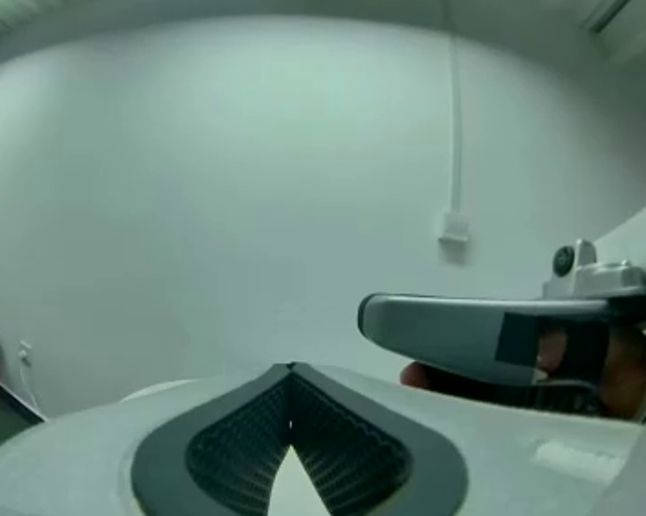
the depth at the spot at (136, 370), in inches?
36.1 in
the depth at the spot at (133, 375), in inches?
36.1 in
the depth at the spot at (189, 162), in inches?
36.8 in
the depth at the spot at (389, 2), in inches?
37.0 in
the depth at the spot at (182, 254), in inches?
36.4 in
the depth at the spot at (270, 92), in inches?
36.8 in
